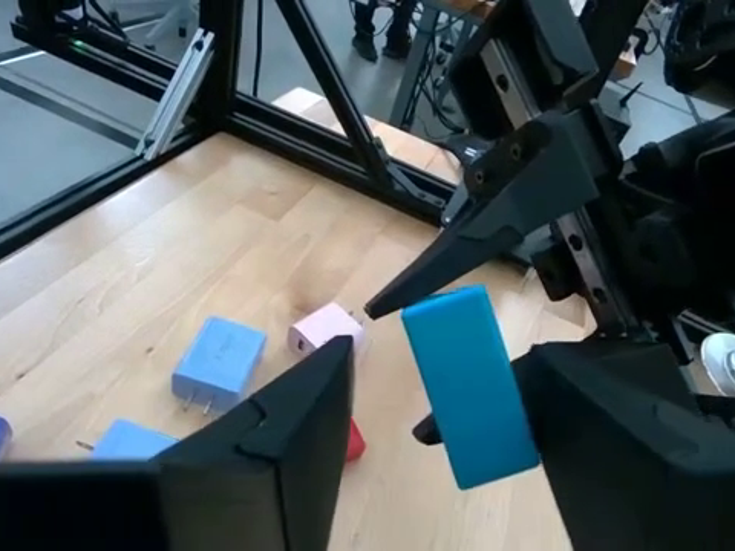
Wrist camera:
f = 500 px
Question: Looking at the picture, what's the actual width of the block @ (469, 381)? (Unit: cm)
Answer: 1.6 centimetres.

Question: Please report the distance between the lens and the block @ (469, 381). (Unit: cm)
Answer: 9.2 centimetres.

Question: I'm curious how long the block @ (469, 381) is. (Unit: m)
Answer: 0.036 metres.

